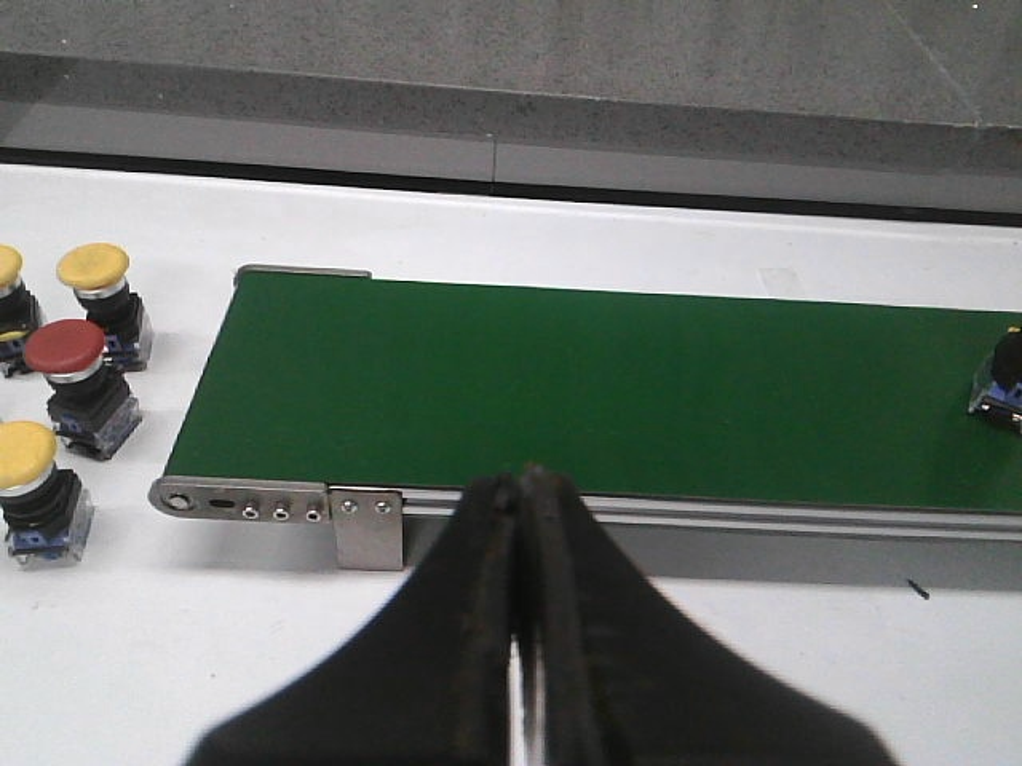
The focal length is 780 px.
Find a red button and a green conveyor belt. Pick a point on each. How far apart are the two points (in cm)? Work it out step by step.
Red button: pixel (61, 347), depth: about 40.2 cm
Green conveyor belt: pixel (342, 379), depth: about 41.1 cm
Offset across the image: about 14.2 cm
Depth offset = 41.1 - 40.2 = 0.9 cm
Distance = sqrt(offset across the image^2 + depth offset^2) = sqrt(14.2^2 + 0.9^2) = 14.2 cm
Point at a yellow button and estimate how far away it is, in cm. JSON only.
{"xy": [93, 267], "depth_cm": 44.8}
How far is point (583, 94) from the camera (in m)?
0.596
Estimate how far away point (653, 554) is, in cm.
43.0
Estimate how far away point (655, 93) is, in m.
0.605
